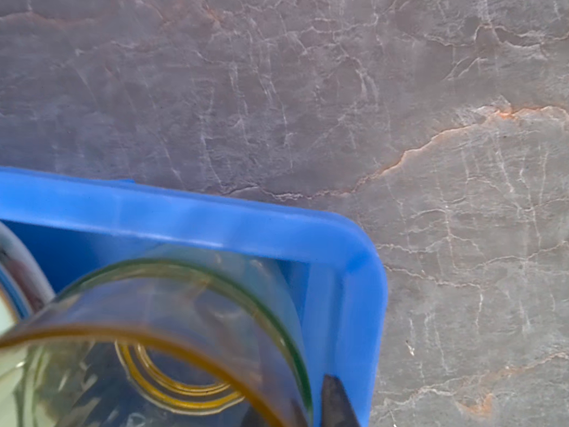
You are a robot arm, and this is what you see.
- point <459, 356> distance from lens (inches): 7.9
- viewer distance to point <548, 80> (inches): 7.1
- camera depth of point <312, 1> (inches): 7.1
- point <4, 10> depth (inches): 7.4
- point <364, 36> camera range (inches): 7.2
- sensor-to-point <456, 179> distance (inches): 7.4
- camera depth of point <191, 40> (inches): 7.3
